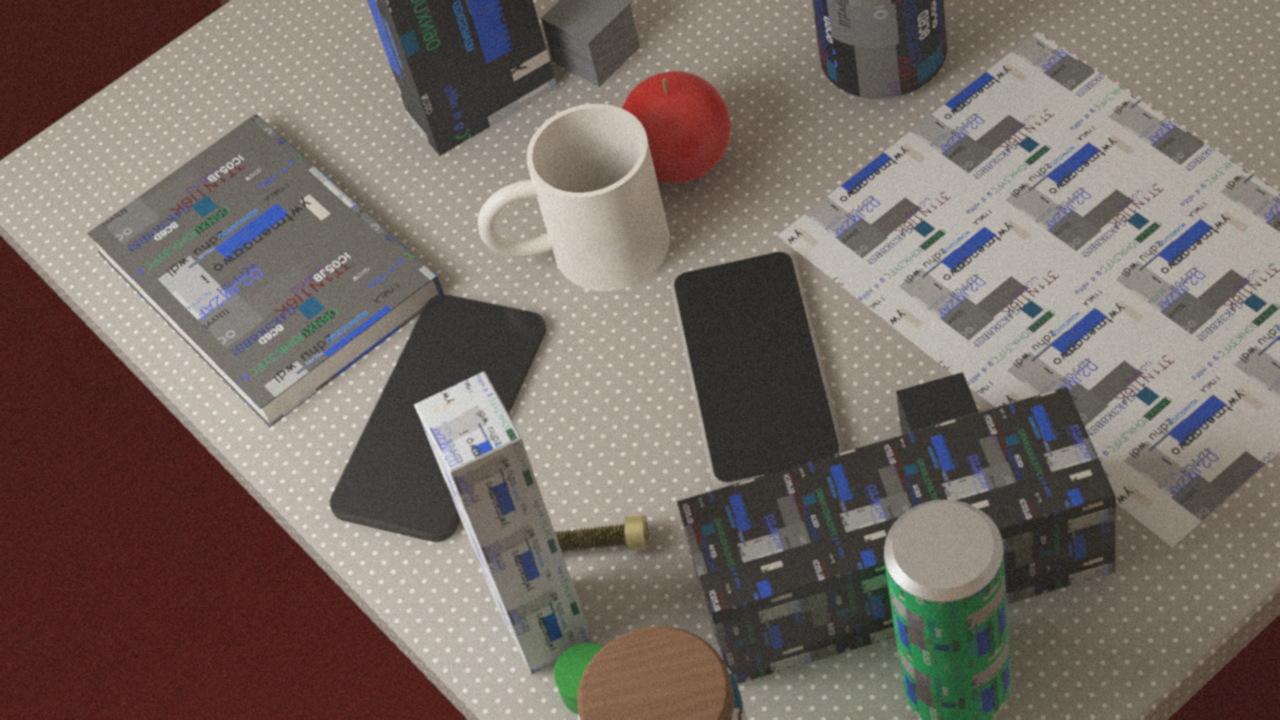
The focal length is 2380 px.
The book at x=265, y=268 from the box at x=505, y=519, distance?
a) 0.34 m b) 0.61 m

a)

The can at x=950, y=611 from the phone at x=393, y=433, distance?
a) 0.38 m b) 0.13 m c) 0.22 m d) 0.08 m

a)

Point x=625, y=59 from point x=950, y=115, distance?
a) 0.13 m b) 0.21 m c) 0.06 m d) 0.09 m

b)

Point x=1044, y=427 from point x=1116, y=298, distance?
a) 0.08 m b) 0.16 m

b)

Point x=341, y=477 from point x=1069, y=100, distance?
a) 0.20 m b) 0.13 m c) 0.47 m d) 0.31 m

c)

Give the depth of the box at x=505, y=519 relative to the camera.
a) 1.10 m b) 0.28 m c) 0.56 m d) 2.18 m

a)

